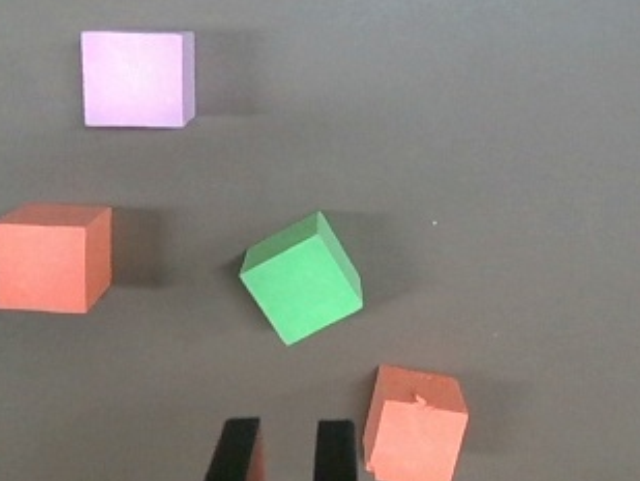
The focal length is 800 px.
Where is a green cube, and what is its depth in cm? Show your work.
Position in the image: (299, 272)
Endpoints: (275, 233), (326, 324)
Size in pixels = sqrt((326 - 275)**2 + (324 - 233)**2) = 104 px
Real size ~ 7.2 cm
Depth = focal length * real size / size in pixels = 800 * 7.2 / 104 = 55.4 cm
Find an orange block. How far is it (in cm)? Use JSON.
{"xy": [417, 407], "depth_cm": 54.9}
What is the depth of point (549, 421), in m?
0.616
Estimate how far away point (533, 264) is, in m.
0.591
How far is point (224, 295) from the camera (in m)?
0.593
